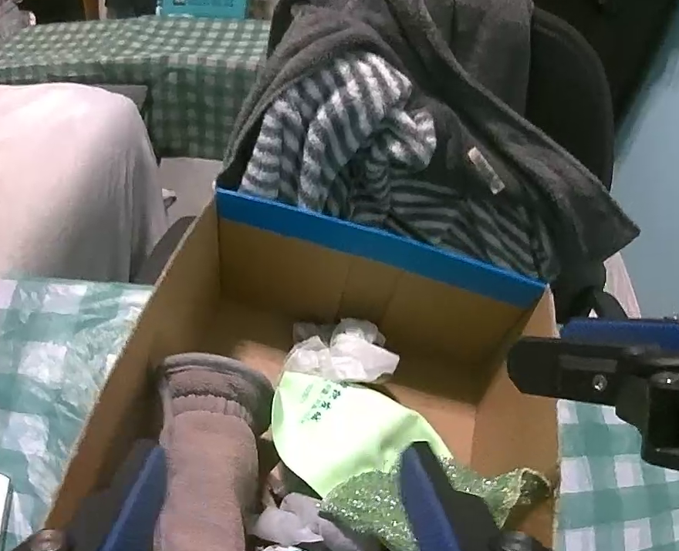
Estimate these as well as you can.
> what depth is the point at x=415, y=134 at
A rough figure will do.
17 inches
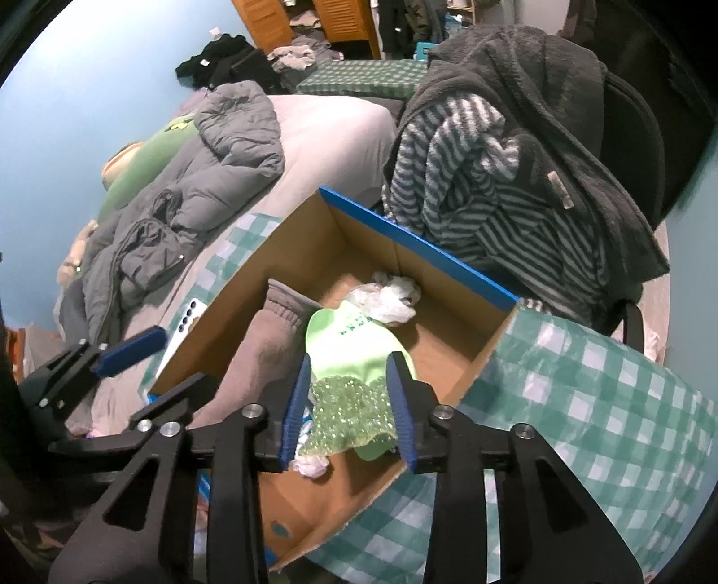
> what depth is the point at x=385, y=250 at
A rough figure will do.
11 inches
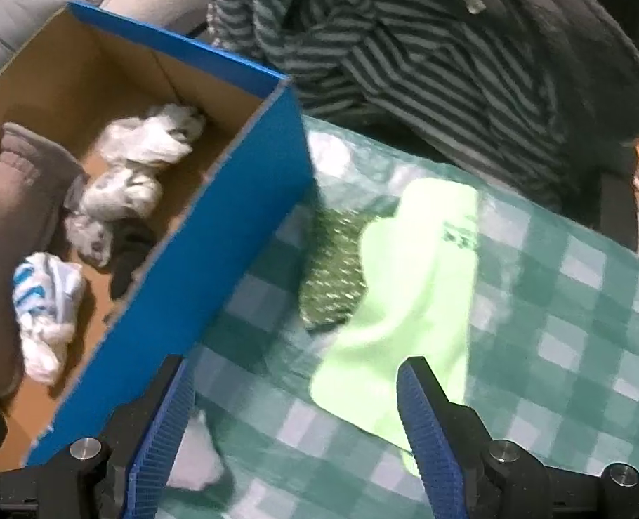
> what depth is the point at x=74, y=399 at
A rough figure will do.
7 inches
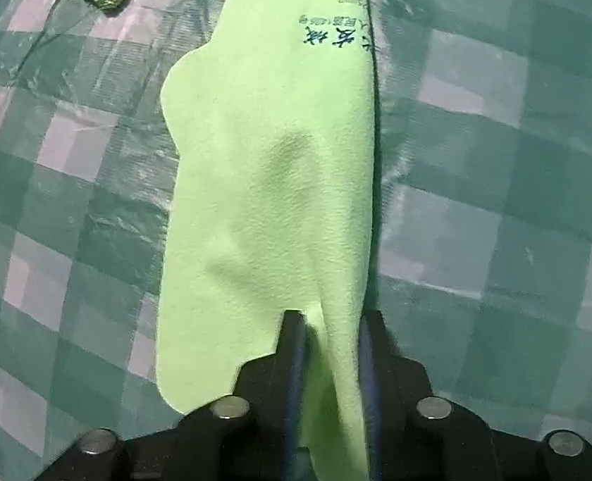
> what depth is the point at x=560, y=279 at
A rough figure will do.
5 inches
